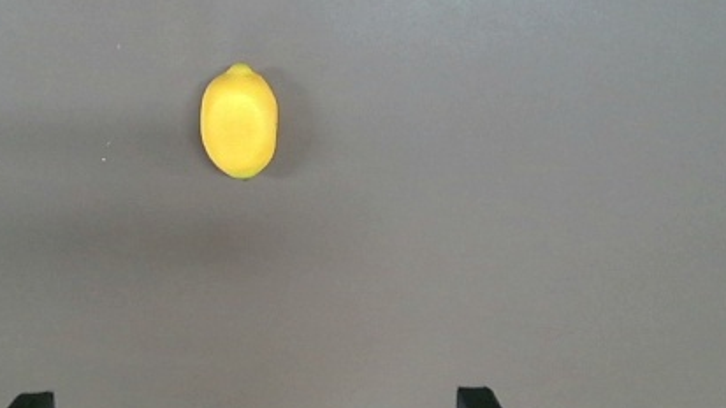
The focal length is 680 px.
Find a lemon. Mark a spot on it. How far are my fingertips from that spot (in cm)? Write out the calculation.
Where the fingertips would meet: pixel (256, 401), depth ≈ 16.4 cm
Lemon: pixel (239, 122), depth ≈ 51.9 cm
Forward = object depth − fingertip depth = 51.9 − 16.4 = 35.5 cm
Right of the fingertips ≈ -3.6 cm
Down from the fingertips ≈ -8.4 cm
Distance = √(forward² + right² + down²) = √(35.5² + (-3.6)² + (-8.4)²) = 36.7 cm
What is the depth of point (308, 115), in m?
0.570
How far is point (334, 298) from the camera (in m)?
0.598
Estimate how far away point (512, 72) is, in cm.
55.4
